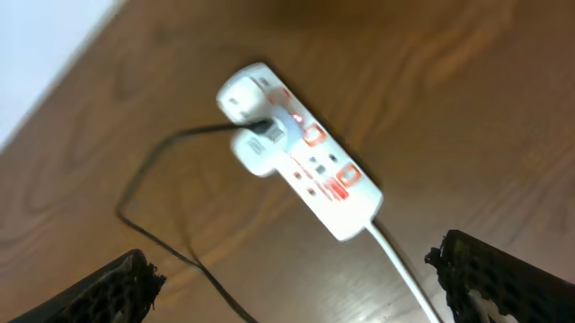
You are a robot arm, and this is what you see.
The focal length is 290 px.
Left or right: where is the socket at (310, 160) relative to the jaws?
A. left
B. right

B

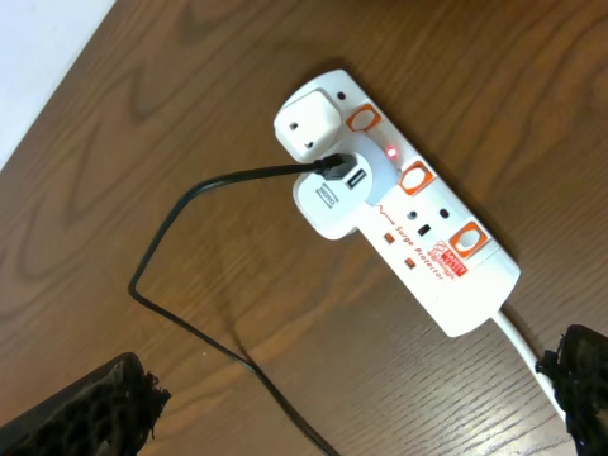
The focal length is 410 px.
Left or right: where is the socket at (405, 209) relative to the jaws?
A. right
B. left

A

